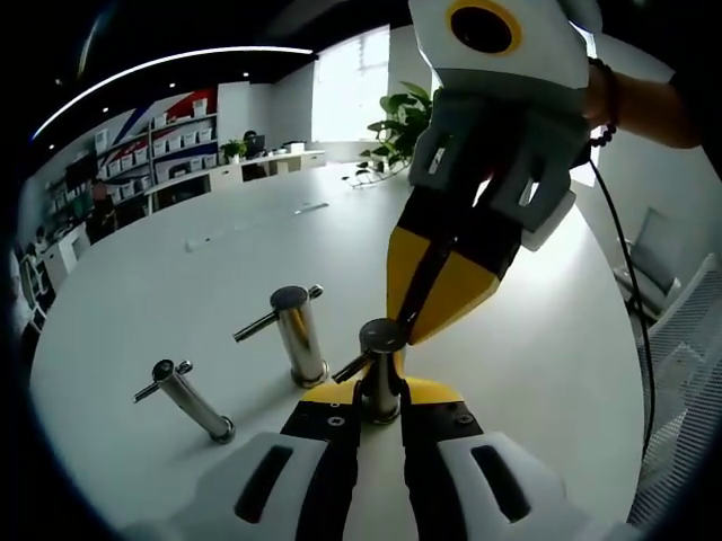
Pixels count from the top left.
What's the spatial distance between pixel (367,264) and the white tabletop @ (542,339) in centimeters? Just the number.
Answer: 19.9
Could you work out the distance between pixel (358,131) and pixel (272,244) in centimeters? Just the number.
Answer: 349.3
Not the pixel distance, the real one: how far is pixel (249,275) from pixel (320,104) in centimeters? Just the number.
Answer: 436.5
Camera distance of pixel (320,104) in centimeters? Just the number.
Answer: 332.4
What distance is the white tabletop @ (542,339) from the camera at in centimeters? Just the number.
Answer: 16.8
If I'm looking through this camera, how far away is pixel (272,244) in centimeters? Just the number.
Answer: 31.2
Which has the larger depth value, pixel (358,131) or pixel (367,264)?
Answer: pixel (358,131)
